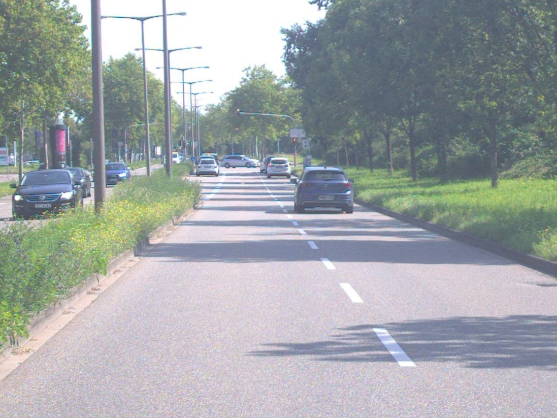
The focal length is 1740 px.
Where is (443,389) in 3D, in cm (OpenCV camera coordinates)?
(113, 123, 1199)

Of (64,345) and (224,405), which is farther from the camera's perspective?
(64,345)

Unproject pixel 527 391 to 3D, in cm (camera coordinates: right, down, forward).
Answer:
(168, 122, 1175)

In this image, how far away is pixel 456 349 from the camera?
574 inches

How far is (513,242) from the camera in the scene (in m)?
30.3

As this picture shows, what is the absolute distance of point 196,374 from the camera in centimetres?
1285

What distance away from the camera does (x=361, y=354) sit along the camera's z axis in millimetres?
14142

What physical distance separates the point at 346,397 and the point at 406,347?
132 inches

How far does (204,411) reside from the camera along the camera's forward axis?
10.9 meters

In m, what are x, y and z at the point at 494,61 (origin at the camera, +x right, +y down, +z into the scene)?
(6.12, -4.15, 49.09)

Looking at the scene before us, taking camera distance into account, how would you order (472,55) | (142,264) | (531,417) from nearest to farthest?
1. (531,417)
2. (142,264)
3. (472,55)

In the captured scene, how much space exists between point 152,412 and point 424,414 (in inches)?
66.4

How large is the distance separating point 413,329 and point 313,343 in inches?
62.5

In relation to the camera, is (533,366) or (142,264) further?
(142,264)

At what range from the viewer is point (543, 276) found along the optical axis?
2415 cm

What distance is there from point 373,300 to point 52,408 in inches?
349

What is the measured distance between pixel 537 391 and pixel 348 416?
5.73 feet

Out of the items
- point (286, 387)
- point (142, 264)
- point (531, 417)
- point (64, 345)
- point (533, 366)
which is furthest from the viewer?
point (142, 264)

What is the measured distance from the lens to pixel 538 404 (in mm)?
11303

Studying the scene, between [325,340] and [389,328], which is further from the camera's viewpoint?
[389,328]

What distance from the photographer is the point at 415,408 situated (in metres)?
11.1

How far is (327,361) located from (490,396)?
95.9 inches

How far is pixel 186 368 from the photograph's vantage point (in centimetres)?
1320
